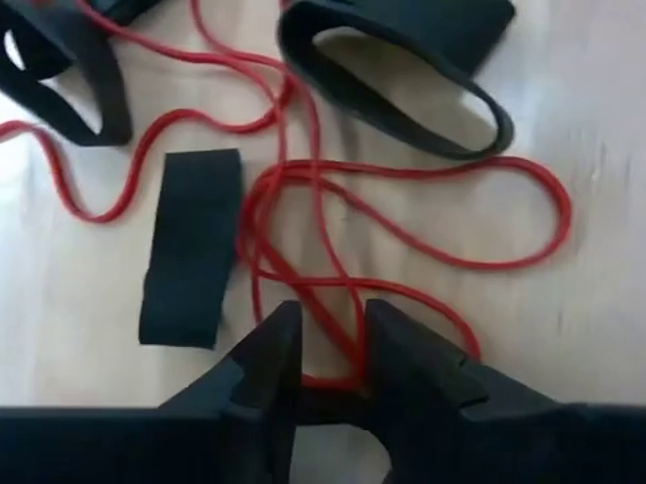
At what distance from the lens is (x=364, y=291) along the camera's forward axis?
4.36 inches

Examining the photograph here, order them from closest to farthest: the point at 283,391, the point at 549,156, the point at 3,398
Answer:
1. the point at 283,391
2. the point at 549,156
3. the point at 3,398

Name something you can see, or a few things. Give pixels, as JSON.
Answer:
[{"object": "thin red rubber band", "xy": [404, 229]}]

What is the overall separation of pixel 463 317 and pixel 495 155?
0.127ft

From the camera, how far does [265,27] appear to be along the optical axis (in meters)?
0.121

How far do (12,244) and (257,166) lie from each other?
3.32 inches

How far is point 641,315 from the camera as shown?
10.0cm

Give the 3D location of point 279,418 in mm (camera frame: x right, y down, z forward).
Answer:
(-6, 25, 61)

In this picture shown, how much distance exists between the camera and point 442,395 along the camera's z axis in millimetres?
64

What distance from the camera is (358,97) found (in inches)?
3.98

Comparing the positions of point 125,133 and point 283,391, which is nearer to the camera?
point 283,391

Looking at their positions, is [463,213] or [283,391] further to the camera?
[463,213]

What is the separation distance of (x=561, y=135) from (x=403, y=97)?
0.126 feet

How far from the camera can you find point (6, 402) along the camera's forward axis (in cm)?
12.9

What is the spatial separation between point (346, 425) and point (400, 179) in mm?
63

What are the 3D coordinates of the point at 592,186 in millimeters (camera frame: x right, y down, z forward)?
(62, -13, 103)

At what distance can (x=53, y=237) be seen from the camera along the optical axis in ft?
0.423

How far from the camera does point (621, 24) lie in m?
0.105
